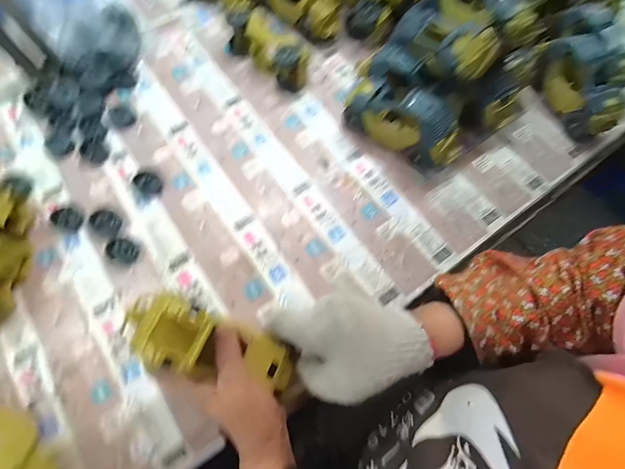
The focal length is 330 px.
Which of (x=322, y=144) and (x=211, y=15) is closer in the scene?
(x=322, y=144)

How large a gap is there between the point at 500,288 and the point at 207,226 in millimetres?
352

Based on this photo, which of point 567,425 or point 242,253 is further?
point 242,253

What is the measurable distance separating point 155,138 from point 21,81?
0.239m

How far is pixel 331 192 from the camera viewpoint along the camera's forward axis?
46.9cm

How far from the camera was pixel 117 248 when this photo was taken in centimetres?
41.9

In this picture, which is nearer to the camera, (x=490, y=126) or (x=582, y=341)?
(x=582, y=341)

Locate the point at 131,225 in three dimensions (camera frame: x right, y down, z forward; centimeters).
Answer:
(-23.8, -1.2, 43.3)

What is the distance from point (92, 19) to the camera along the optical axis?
1.684ft

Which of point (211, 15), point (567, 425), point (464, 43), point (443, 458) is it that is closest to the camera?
point (567, 425)

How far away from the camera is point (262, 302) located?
0.407 meters

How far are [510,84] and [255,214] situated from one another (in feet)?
1.241

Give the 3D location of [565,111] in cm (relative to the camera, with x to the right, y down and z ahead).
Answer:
(39.8, -19.4, 51.8)

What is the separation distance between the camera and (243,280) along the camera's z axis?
0.415 m

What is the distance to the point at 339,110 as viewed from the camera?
516 mm

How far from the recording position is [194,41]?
55.7 cm

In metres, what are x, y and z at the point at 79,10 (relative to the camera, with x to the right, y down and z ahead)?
(-0.358, -0.345, 0.505)

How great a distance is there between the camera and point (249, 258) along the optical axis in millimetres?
426

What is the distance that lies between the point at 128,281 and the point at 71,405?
0.468 feet

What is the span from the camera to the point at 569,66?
0.459 m

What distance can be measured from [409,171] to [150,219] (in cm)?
36.5

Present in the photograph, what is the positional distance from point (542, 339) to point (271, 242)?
1.013 ft

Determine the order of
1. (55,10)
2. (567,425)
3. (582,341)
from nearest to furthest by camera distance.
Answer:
(567,425)
(582,341)
(55,10)
